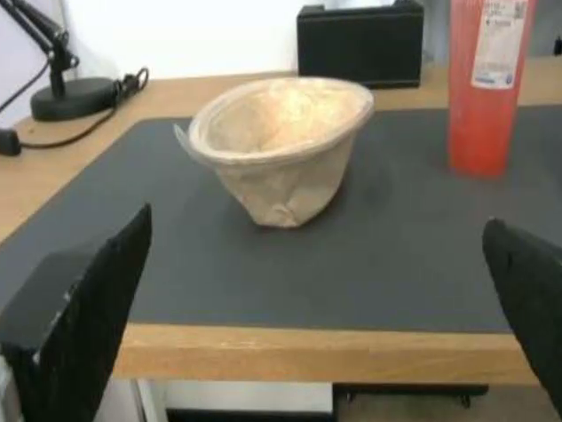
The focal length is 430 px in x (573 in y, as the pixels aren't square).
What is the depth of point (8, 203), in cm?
46.3
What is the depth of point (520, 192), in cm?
39.0
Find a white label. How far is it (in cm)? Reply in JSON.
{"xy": [503, 15], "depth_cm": 36.1}
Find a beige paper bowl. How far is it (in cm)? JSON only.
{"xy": [302, 123], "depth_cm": 45.2}
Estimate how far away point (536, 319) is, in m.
0.104
